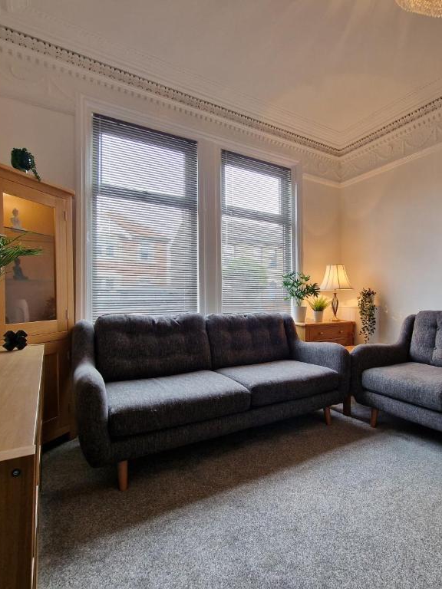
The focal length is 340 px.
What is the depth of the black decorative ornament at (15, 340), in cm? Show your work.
Edge pixels: (3, 340), (27, 340)
True span ≈ 13.1 cm
Apparent span = 27 − 3 = 24 px
Depth = focal length × true span / apparent span = 340 × 13.1 / 24 = 185.6 cm
